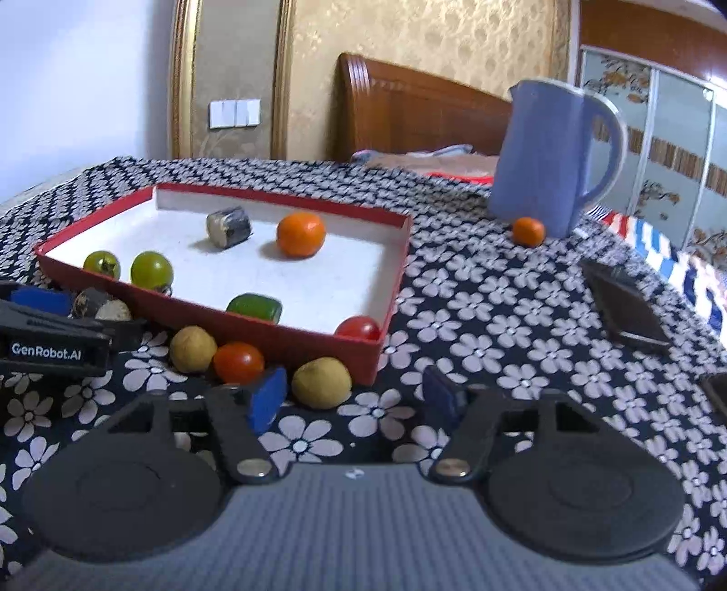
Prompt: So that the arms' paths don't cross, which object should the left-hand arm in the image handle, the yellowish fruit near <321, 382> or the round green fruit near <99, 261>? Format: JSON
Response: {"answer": "the round green fruit"}

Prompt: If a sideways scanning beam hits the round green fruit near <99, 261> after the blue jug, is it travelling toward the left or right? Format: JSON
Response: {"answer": "left"}

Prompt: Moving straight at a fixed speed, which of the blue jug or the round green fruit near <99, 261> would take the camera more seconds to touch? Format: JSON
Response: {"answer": "the blue jug"}

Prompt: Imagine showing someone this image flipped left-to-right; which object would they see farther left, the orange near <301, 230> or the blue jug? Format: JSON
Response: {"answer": "the blue jug"}

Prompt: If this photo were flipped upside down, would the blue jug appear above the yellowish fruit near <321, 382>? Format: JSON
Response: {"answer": "no"}

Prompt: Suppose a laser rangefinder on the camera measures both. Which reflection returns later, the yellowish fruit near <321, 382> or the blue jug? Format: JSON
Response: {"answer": "the blue jug"}

